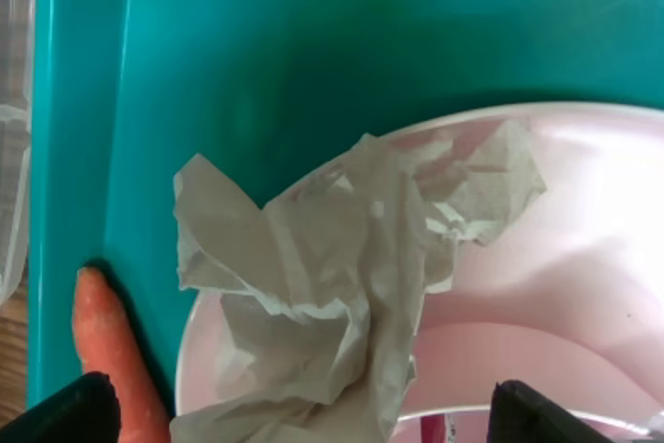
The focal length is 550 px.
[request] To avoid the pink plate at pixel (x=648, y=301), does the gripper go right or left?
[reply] Left
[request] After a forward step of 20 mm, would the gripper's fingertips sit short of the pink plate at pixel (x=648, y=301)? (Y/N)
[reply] Y
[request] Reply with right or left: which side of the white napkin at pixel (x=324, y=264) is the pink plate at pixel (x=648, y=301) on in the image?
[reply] Right
